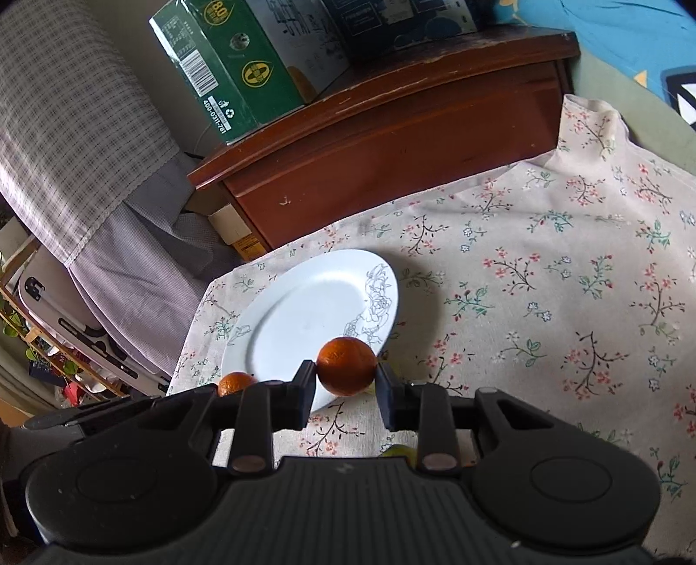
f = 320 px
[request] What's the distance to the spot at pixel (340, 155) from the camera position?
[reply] approximately 35.3 cm
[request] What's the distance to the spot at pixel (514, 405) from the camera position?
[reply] approximately 7.6 cm
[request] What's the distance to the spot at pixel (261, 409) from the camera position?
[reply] approximately 8.0 cm
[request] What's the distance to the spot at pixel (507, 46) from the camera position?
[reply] approximately 22.5 cm
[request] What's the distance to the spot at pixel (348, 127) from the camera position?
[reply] approximately 32.5 cm
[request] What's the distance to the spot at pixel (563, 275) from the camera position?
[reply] approximately 23.2 cm
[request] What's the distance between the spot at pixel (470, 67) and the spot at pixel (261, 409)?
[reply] approximately 34.3 cm
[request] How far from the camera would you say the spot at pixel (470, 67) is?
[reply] approximately 25.0 cm
